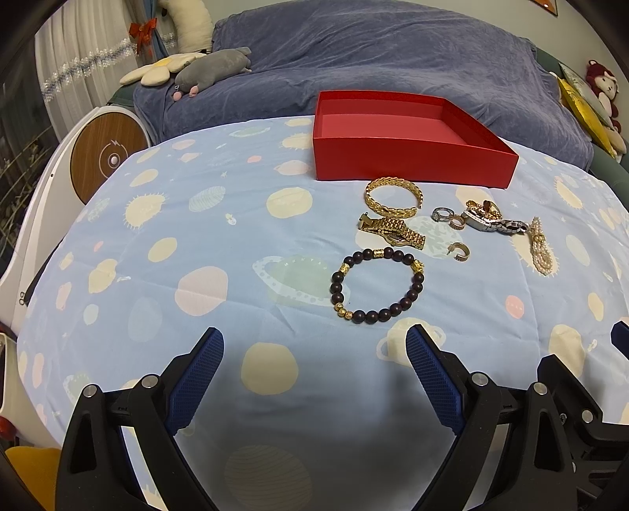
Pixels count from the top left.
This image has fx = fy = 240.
the spot at pixel (295,368) observed depth (cm): 13.2
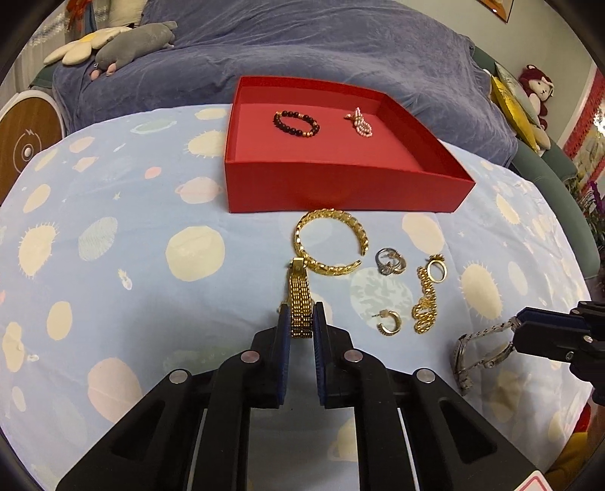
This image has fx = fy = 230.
the spot at pixel (393,358) observed depth (cm): 13.4
